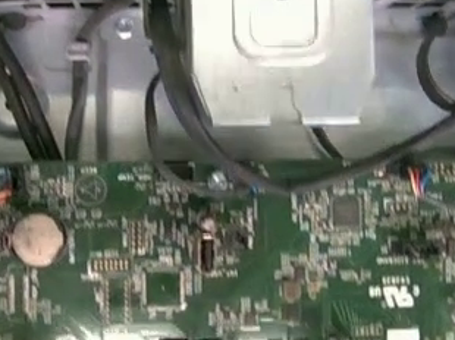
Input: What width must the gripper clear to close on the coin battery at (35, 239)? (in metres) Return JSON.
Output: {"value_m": 0.021}
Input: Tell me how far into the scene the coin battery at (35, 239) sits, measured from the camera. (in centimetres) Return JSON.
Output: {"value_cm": 22.4}
